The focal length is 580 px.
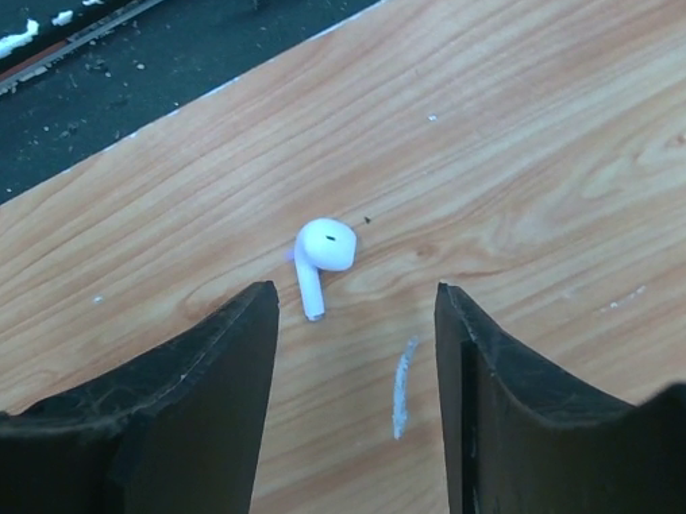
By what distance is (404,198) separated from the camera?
180mm

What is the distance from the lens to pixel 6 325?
18.9cm

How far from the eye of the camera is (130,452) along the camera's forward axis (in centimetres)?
6.9

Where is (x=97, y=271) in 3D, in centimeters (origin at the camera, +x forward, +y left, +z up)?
(18.6, 7.6, -0.4)

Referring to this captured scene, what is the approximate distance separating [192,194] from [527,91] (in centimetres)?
10.8

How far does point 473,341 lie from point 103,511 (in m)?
0.06

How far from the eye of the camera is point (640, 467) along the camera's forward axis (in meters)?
0.04

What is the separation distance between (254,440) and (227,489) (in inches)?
0.89

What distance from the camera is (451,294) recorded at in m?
0.14

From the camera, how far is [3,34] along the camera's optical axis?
17.6 cm

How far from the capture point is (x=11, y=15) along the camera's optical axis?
176 millimetres

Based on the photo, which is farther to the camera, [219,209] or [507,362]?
[219,209]

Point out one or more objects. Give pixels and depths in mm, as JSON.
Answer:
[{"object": "black base strip", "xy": [10, 34], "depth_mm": 176}, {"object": "white earbud", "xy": [323, 254], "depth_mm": 174}]

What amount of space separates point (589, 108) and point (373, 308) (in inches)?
3.62

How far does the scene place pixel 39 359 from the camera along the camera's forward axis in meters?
0.19

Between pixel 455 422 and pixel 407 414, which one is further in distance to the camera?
pixel 407 414

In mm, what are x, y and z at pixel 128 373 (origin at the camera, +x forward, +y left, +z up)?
(94, 34, -18)
